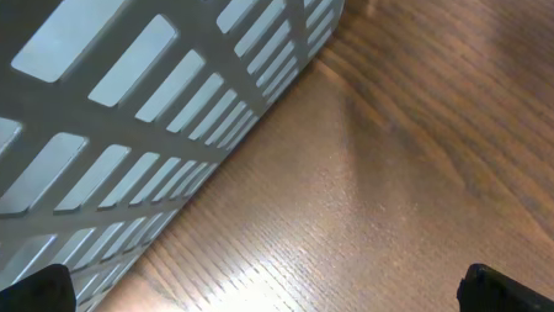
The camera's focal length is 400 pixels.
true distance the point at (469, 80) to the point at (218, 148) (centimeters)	17.3
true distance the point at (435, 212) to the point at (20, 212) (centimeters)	23.0
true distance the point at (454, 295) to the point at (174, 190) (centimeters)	18.2
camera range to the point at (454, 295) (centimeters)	25.0
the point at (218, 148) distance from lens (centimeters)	21.2
